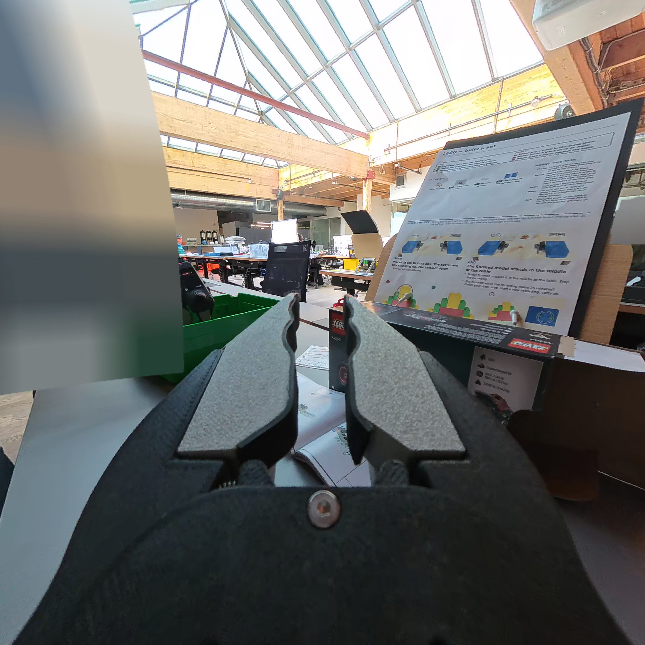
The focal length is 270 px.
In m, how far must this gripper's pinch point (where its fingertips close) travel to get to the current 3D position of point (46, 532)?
0.311

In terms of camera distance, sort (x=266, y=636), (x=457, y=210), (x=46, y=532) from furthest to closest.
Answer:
(x=457, y=210), (x=46, y=532), (x=266, y=636)

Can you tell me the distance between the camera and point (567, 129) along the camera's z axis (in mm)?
444

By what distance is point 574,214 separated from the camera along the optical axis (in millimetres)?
372

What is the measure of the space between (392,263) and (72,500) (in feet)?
1.759

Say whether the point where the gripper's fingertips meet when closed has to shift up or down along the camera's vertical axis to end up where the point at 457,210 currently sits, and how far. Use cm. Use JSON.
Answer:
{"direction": "up", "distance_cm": 18.7}

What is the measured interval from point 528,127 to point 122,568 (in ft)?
2.382

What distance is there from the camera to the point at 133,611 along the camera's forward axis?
0.127ft

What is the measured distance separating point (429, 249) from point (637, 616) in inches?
17.51

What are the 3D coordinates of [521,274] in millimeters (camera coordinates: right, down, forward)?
(282, -67, 384)

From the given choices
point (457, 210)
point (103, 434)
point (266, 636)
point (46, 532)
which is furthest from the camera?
point (457, 210)

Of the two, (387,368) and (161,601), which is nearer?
(161,601)

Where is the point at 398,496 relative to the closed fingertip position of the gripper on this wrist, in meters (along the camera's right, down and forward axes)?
(0.015, 0.047, -0.101)

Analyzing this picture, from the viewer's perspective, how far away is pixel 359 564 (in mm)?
43

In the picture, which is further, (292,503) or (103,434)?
(103,434)

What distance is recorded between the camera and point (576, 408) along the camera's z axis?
289 mm

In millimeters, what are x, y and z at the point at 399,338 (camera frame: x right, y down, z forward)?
(29, 6, 102)

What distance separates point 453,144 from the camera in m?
0.579

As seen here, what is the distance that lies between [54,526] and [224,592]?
32.0 cm

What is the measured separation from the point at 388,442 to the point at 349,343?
1.95 inches

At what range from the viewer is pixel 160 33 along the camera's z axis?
190.08 inches

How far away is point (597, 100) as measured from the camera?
3.870m

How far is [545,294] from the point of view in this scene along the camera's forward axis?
14.18 inches

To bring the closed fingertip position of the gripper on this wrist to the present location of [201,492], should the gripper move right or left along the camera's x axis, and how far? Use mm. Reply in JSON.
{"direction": "left", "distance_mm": 24}

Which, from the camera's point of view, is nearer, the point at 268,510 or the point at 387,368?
the point at 268,510

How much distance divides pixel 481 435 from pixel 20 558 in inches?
13.54

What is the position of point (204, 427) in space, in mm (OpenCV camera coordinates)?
(-30, 27, 69)
